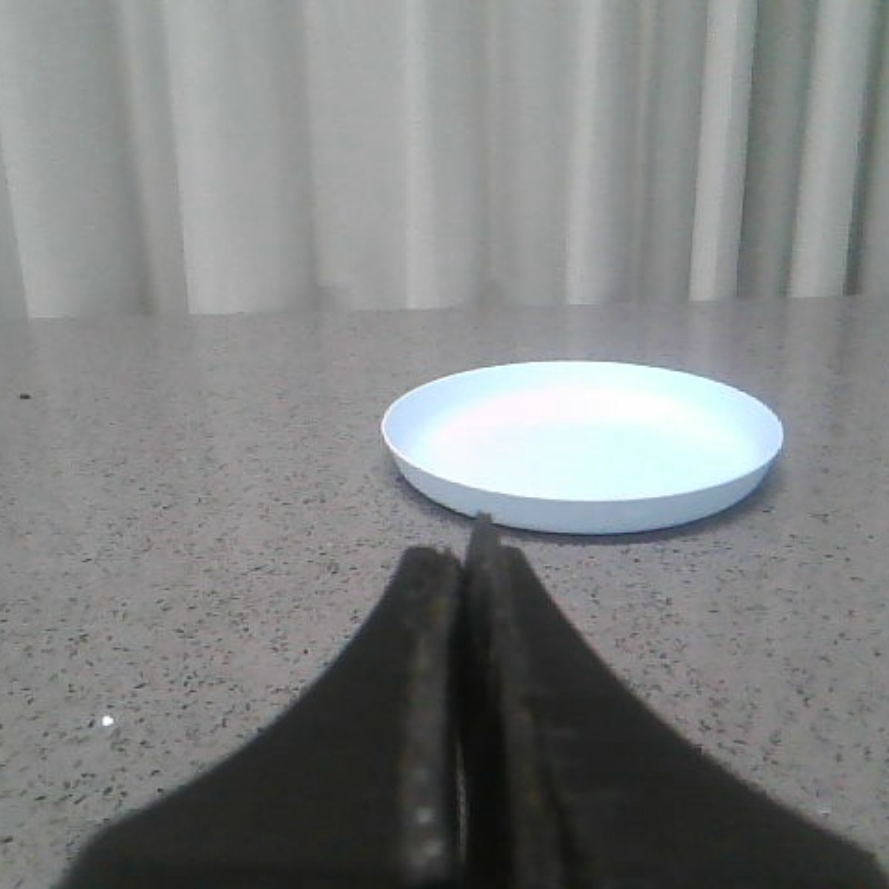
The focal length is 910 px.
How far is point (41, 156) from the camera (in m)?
0.70
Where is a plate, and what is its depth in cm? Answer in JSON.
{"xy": [581, 444], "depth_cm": 45.3}
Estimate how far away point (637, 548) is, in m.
0.35
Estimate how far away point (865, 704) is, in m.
0.26
